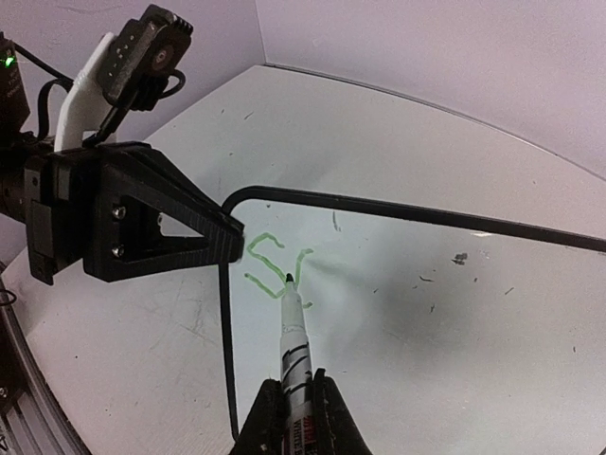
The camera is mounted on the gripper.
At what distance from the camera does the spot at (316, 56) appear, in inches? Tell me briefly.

From the viewpoint of this photo, the spot at (316, 56) is 25.9 in away.

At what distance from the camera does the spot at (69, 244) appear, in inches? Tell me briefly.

From the viewpoint of this photo, the spot at (69, 244) is 5.4 in away.

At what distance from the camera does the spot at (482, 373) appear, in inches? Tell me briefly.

From the viewpoint of this photo, the spot at (482, 373) is 5.8 in away.

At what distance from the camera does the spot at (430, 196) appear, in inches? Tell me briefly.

From the viewpoint of this photo, the spot at (430, 196) is 15.7 in away.

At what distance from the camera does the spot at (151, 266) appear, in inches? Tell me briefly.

From the viewpoint of this photo, the spot at (151, 266) is 6.1 in away.

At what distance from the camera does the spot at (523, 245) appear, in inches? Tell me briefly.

From the viewpoint of this photo, the spot at (523, 245) is 4.8 in away.

